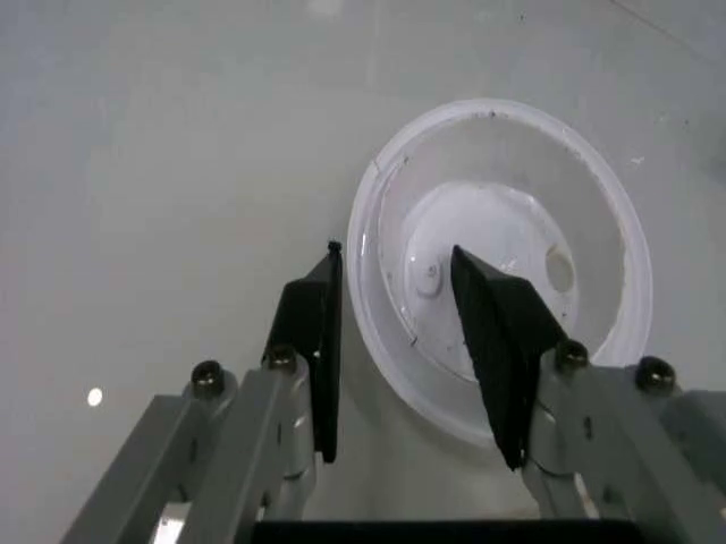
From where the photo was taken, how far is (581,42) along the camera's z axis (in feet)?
0.717

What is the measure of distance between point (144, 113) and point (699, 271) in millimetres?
247

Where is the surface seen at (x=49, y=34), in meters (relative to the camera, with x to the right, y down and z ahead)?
(-0.167, -0.097, 0.197)

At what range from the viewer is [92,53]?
0.191m

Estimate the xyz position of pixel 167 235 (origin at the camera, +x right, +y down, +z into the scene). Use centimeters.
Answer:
(-7.5, -1.2, 14.3)

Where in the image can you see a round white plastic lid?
[511,249]

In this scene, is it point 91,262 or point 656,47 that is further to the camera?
point 656,47

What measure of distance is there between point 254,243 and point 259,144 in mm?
43

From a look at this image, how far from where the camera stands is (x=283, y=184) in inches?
6.17

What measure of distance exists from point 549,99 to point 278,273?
0.517 feet

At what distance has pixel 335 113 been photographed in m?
0.178

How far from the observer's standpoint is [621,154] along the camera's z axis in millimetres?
176

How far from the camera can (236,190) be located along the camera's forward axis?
154 millimetres

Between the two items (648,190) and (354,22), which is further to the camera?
(354,22)

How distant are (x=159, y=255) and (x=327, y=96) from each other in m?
0.097

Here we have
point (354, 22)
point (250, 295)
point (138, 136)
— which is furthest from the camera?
point (354, 22)

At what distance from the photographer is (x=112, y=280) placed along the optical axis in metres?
0.137

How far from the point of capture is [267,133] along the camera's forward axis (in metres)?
0.170
